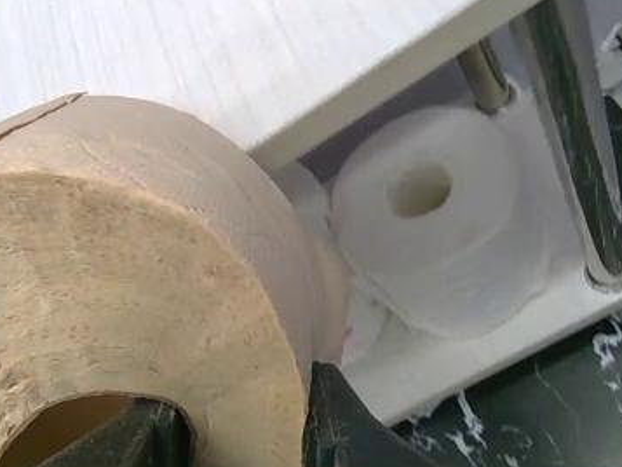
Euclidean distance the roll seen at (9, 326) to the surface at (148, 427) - 3 centimetres
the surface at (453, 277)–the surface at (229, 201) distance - 27 centimetres
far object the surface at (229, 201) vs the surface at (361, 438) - The surface at (229, 201)
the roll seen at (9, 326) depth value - 10 centimetres
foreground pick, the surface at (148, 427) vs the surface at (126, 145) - The surface at (148, 427)
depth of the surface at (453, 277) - 38 centimetres
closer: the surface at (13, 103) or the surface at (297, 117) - The surface at (297, 117)
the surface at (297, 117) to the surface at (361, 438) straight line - 15 centimetres
